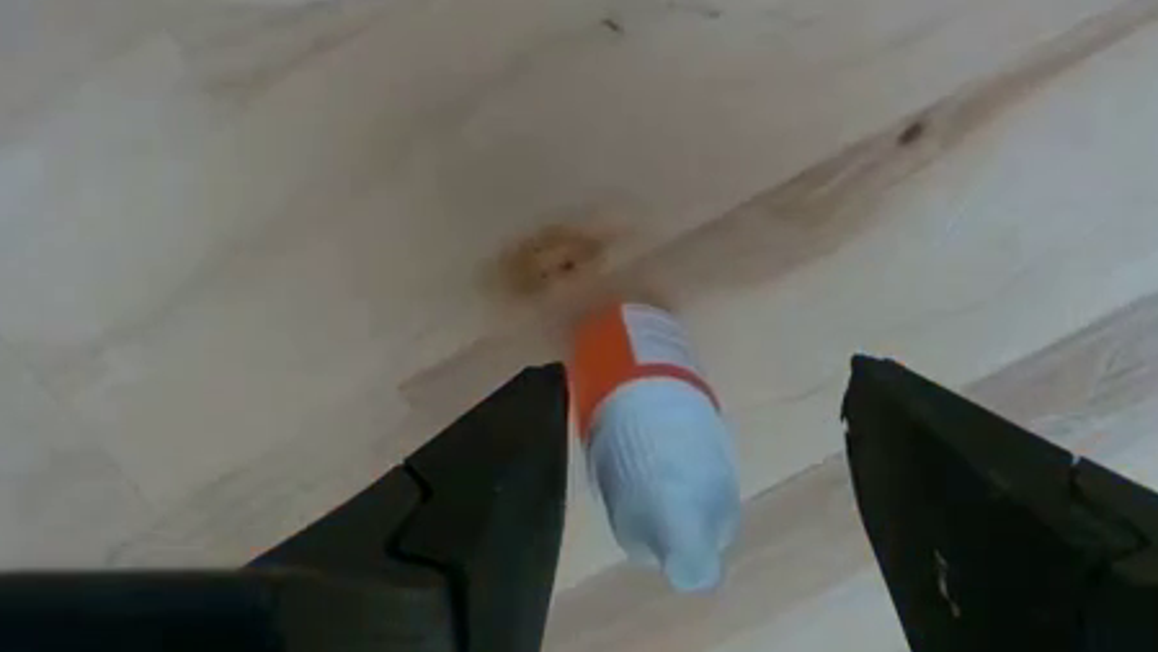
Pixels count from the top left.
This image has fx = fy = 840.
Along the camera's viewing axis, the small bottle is 93 mm out.
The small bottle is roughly 18 mm across.
